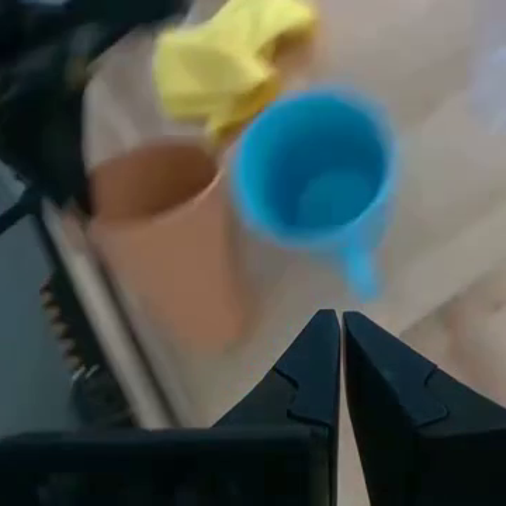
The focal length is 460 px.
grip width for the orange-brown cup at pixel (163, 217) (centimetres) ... 6.7
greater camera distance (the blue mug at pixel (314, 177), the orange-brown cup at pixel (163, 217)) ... blue mug
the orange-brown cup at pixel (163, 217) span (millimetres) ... 128
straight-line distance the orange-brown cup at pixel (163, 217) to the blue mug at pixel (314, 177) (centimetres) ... 14.2
